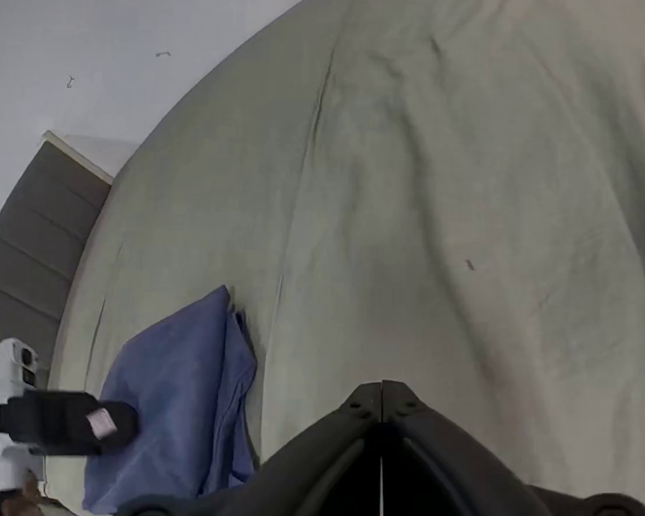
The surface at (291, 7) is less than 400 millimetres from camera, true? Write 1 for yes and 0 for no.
0
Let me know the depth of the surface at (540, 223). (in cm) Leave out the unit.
14.5
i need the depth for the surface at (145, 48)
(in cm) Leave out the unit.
85.6
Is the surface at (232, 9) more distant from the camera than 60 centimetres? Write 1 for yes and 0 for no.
1
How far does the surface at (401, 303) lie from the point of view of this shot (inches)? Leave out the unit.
6.9
